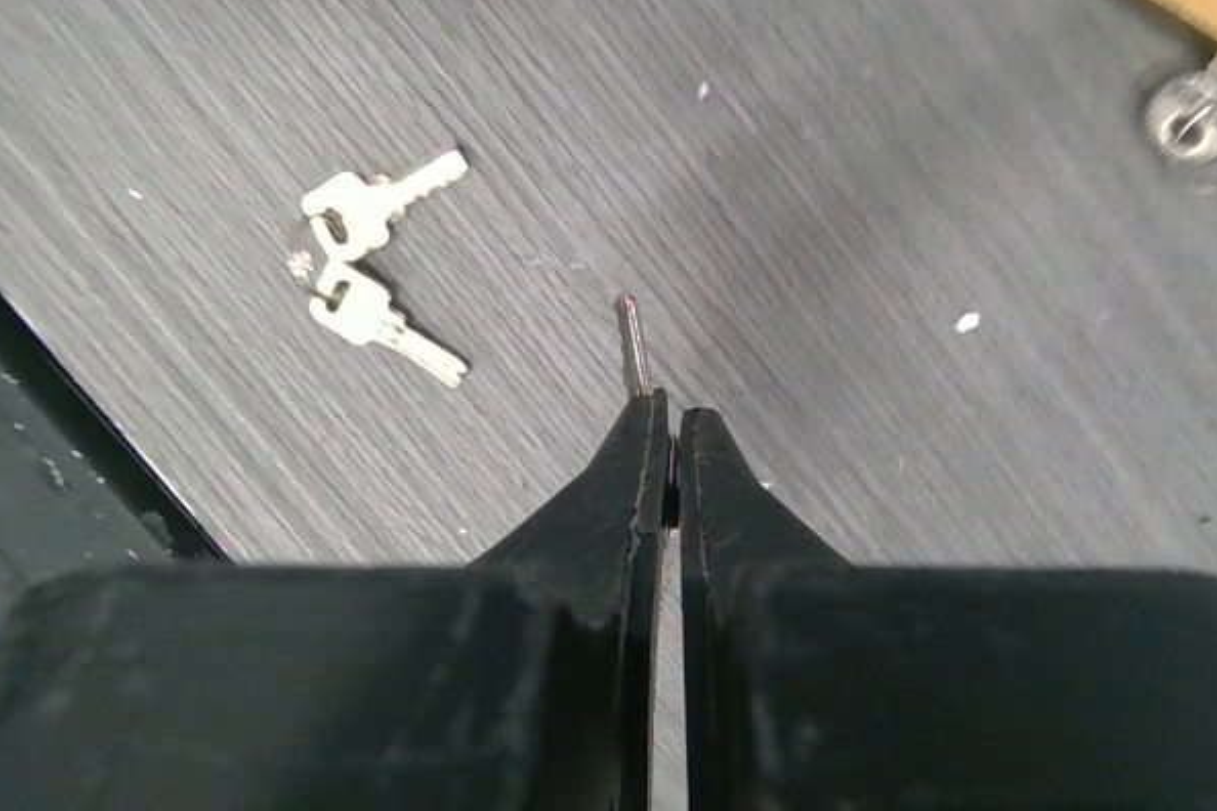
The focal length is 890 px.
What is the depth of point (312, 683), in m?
0.032
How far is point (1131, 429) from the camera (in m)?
0.207
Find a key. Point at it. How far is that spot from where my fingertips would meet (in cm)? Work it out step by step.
Where the fingertips would meet: at (672, 423), depth ≈ 14.9 cm
Key: at (351, 308), depth ≈ 21.3 cm
Forward = object depth - fingertip depth = 21.3 - 14.9 = 6.4 cm
Right of the fingertips ≈ -7.9 cm
Down from the fingertips ≈ -2.0 cm
Distance = √(forward² + right² + down²) = √(6.4² + (-7.9)² + (-2.0)²) = 10.4 cm
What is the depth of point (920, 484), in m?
0.214
